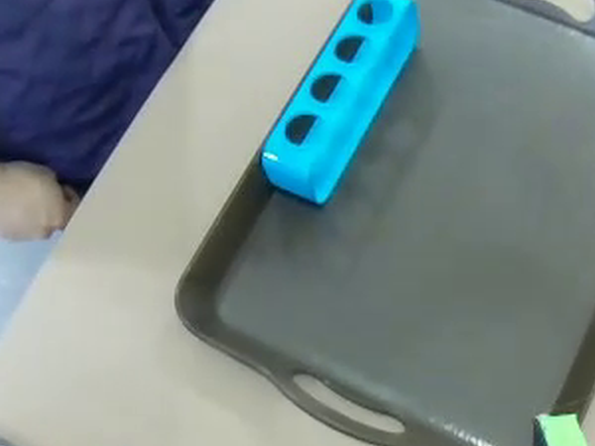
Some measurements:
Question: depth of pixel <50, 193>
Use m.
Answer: 0.717 meters.

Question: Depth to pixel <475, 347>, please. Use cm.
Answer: 47.9 centimeters.

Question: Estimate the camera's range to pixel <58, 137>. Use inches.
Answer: 26.7 inches.

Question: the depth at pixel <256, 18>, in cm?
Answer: 62.4 centimeters.

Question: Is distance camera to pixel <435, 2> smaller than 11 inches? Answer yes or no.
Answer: No.

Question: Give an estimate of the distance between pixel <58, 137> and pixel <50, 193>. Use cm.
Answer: 7.0 centimeters.

